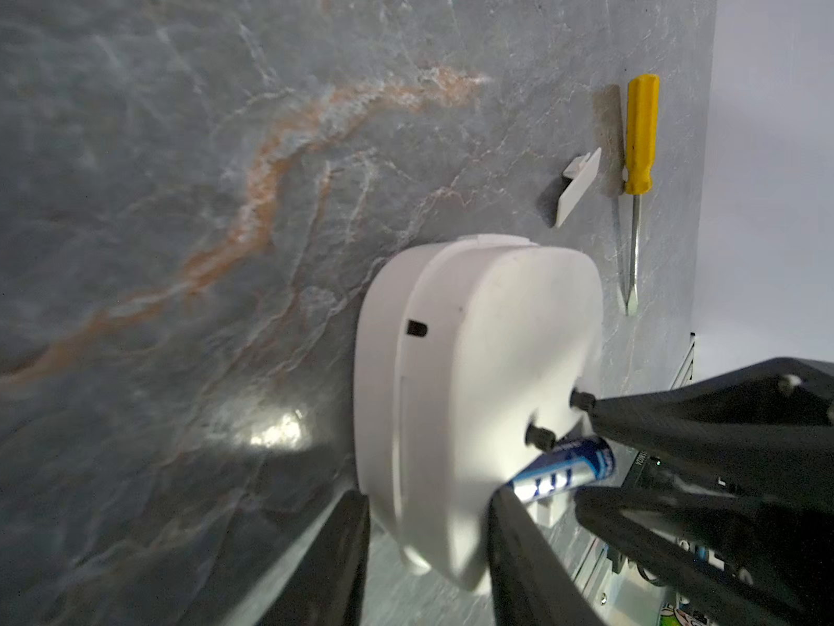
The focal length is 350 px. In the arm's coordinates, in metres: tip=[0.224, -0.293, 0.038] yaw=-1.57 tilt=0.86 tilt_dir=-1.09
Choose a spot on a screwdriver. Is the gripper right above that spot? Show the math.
Screwdriver: at (641, 105)
Spot straight below the gripper: (371, 474)
Error right in the picture ~ 0.196 m
Error up in the picture ~ 0.153 m
Picture right, in the arm's axes = (cos(yaw), sin(yaw)) = (cos(-1.57), sin(-1.57)) = (0.001, -1.000)
Picture up, in the arm's axes = (-sin(yaw), cos(yaw)) = (1.000, 0.001)
Move = error right * picture right + error up * picture up = 0.196 * (0.001, -1.000) + 0.153 * (1.000, 0.001) = (0.153, -0.196) m
Target = tip + move = (0.224, -0.293) + (0.153, -0.196) = (0.377, -0.489) m
Distance to move = sqrt(0.153**2 + (-0.196)**2) = 0.249 m
Lined up (within 0.02 m)? 0.249 >= 0.02, so no
